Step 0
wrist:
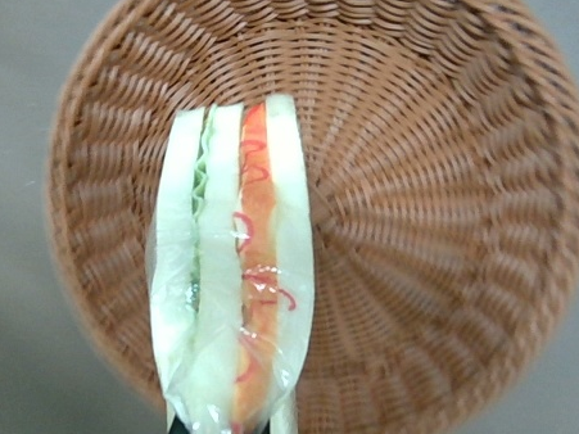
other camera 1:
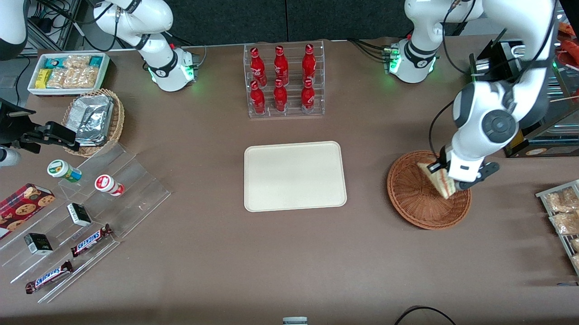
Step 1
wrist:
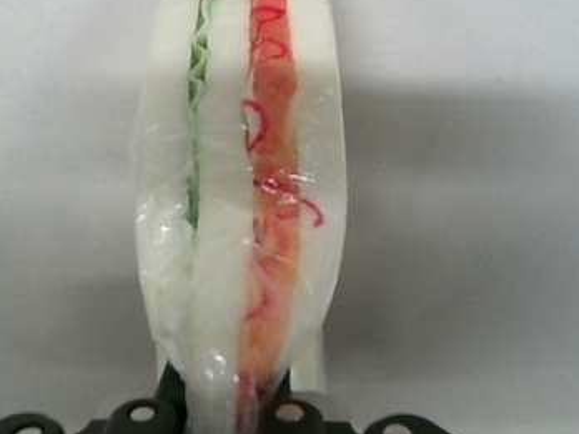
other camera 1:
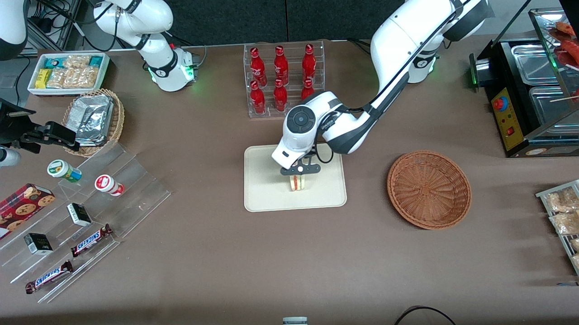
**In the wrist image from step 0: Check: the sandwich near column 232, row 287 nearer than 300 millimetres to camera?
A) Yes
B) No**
A

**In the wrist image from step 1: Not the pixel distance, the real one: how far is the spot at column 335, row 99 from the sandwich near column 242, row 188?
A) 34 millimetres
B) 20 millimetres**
A

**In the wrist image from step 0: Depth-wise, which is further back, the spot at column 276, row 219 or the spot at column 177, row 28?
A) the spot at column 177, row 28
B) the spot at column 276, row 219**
A

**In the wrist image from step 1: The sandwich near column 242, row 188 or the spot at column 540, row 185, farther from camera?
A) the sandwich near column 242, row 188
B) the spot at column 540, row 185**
B

